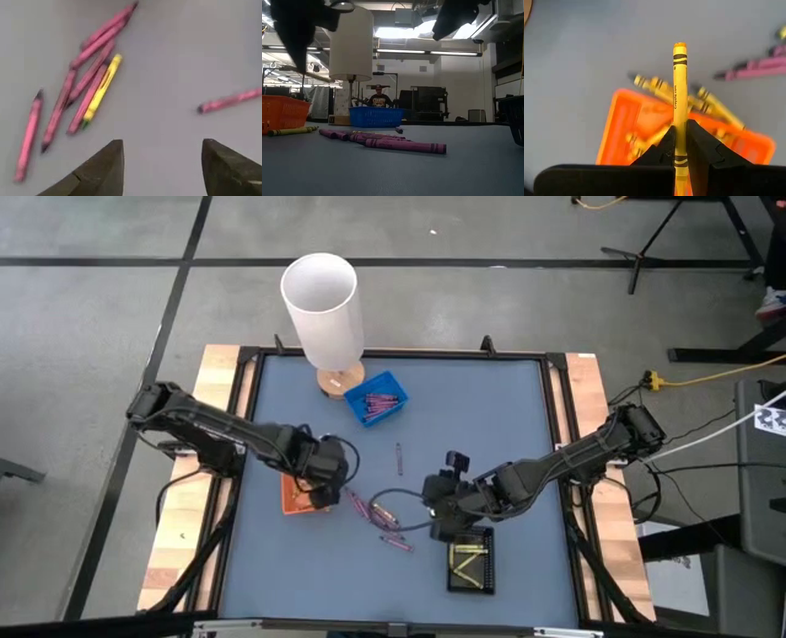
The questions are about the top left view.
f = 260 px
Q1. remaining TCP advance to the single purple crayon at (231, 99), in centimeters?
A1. 17.9 centimeters.

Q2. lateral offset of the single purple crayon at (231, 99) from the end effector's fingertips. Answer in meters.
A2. 0.092 meters to the right.

